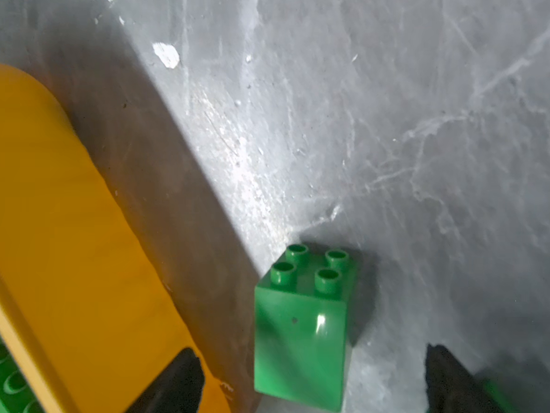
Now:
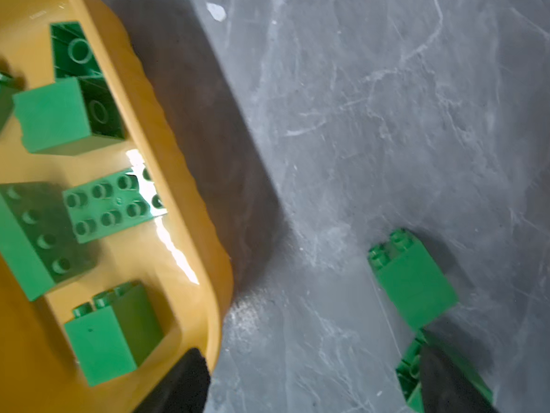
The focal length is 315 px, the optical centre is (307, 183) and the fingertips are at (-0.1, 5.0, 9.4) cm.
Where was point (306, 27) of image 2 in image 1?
[299, 59]
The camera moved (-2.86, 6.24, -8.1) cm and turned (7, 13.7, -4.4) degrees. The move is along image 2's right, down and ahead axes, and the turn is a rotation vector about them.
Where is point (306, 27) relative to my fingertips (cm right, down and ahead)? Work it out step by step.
Same point in image 1: (299, 59)
Lens distortion: small
Corrected for the turn = (299, 59) rotated by (-7, -13.7, 4.4) degrees = (232, 95)
Shift in x = 232 - 306 = -74 px
Pixels from centre = 232 - 307 = -75 px
Depth = (focal length × move right - pixels from centre × move ahead) / shift = (315 × (-2.86) - (-75) × (-8.1)) / (-74) = (-900.9 - 607.5) / (-74) = -1508.4 / (-74) = 20.4 cm
Right of the camera ≈ -0.1 cm
Down from the camera ≈ -9.4 cm
Offset = (right, down, depth) - fingertips = (-0.1, -9.4, 20.4) - (-0.1, 5.0, 9.4) = (0.0, -14.4, 11.0) cm
Between the fingers? no
